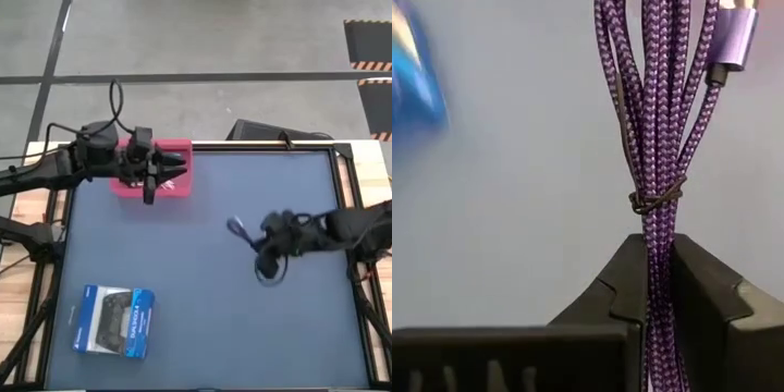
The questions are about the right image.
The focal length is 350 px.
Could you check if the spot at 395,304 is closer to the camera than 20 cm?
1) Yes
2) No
2) No
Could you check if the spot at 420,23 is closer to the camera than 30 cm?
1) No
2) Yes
1) No
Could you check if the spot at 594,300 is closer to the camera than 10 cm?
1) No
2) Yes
2) Yes
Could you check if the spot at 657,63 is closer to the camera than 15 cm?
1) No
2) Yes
2) Yes
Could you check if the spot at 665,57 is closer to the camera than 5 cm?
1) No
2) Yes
1) No
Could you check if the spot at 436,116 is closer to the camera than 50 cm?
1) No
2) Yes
2) Yes
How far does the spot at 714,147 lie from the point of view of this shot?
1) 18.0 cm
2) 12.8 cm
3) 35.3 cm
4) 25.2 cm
4) 25.2 cm
